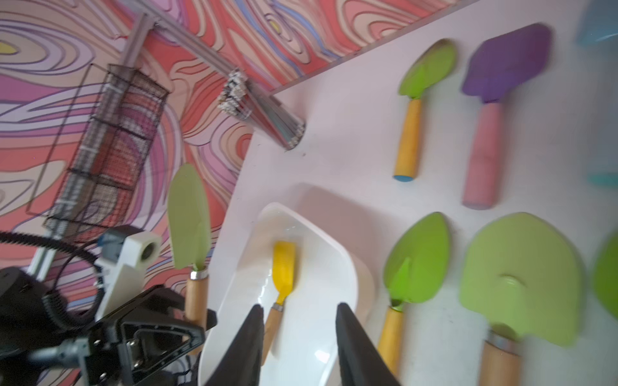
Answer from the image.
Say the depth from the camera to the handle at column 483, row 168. approximately 21.5 cm
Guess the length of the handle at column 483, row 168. approximately 10.6 cm
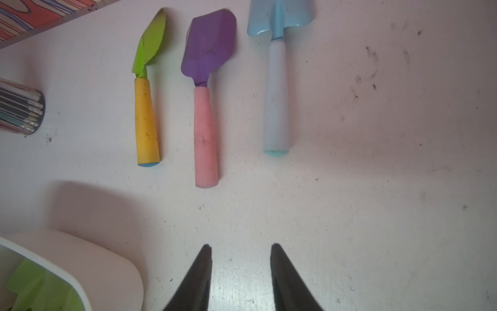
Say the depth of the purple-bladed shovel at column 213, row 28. approximately 20.0 cm
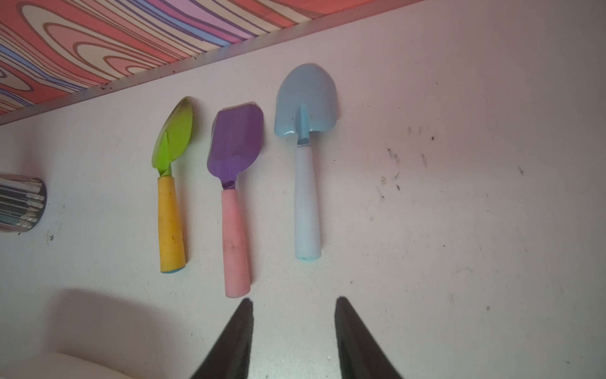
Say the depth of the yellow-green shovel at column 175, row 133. approximately 25.9 cm
